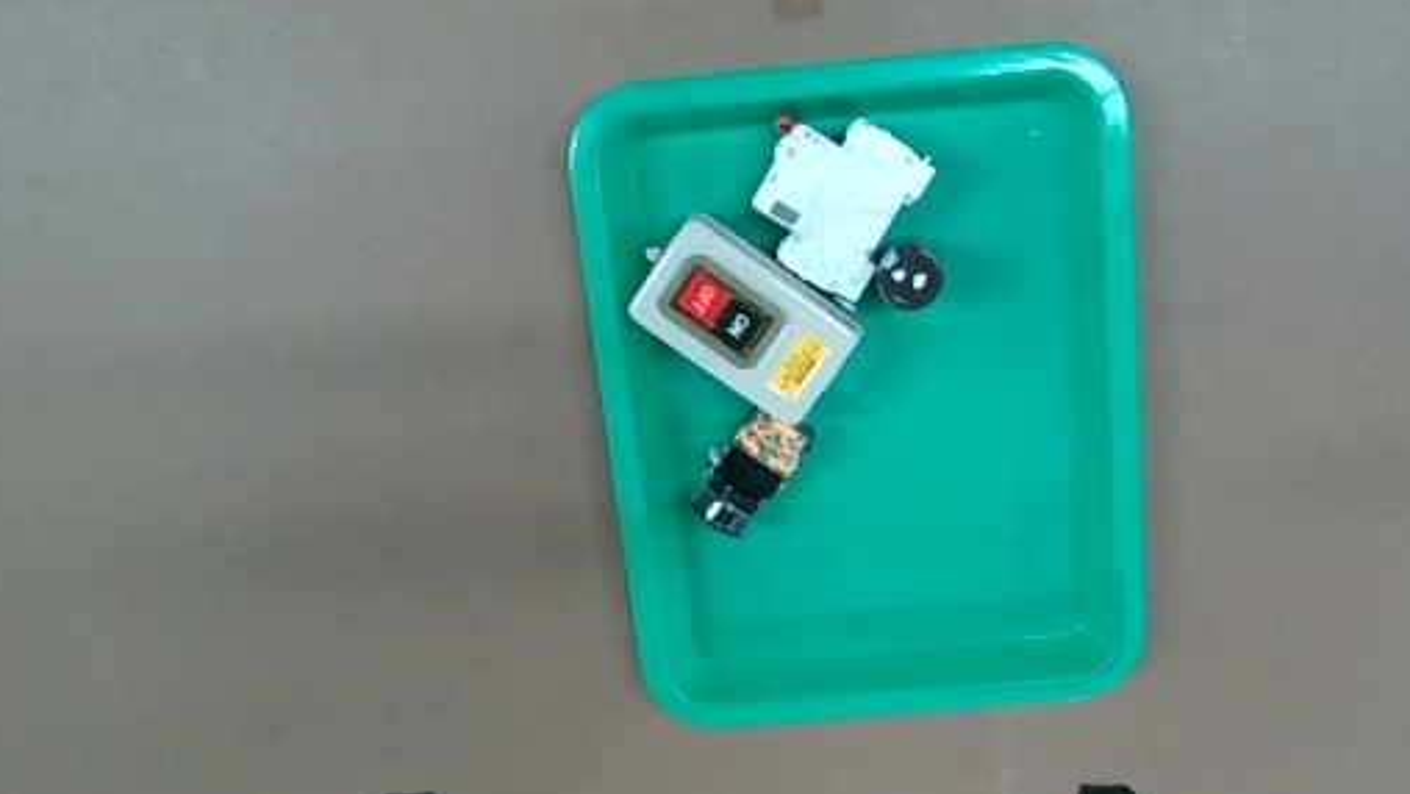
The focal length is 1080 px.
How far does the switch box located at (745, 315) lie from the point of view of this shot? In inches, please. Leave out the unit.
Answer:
19.5
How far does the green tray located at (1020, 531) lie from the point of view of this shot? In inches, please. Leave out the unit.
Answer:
22.6
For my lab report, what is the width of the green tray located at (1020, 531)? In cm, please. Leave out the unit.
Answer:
26.6
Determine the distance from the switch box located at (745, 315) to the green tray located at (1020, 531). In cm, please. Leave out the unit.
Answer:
19.4
